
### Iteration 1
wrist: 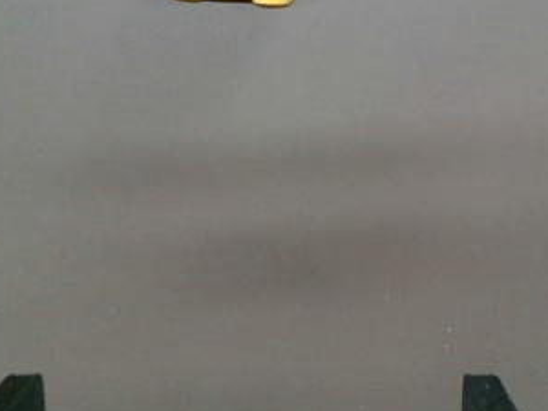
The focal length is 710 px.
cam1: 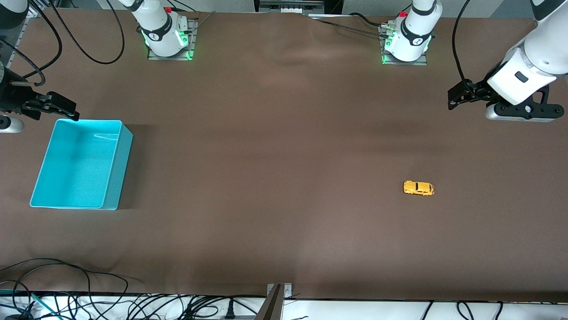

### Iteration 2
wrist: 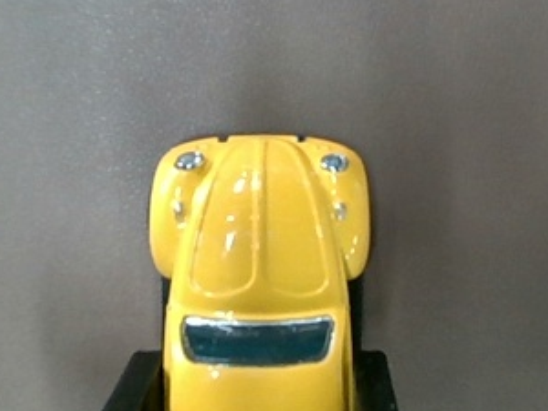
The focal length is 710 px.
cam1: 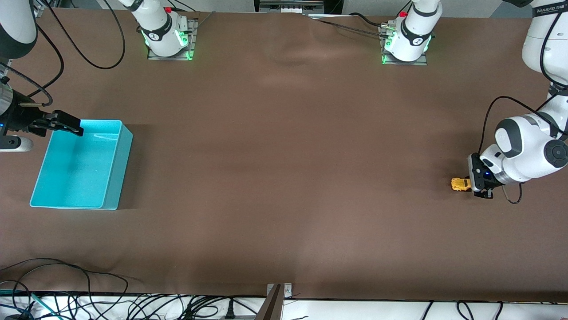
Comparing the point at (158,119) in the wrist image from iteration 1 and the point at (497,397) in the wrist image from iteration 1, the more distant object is the point at (158,119) in the wrist image from iteration 1.
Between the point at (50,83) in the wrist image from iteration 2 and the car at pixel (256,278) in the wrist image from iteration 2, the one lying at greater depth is the point at (50,83) in the wrist image from iteration 2.
